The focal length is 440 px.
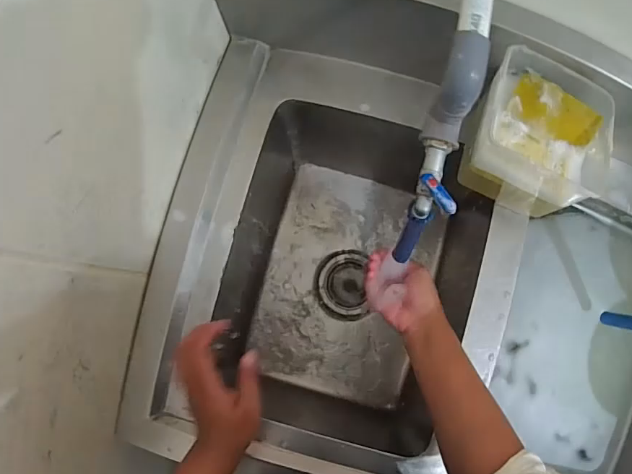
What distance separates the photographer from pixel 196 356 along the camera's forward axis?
15.85 inches

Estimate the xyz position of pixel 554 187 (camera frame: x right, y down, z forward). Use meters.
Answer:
(0.266, -0.066, 0.446)

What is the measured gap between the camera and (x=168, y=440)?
50.7cm

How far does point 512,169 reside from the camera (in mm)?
447

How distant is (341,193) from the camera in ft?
2.699

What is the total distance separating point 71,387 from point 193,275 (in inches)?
8.01

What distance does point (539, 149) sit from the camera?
443mm

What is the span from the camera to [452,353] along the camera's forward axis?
1.516 feet

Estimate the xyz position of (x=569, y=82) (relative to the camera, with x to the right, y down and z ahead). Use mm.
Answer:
(280, -185, 417)

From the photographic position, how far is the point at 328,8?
47.6cm

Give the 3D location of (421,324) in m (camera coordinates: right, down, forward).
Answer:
(0.122, 0.098, 0.493)

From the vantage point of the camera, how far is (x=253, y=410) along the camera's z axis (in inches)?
15.45

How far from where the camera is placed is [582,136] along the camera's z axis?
0.429 m
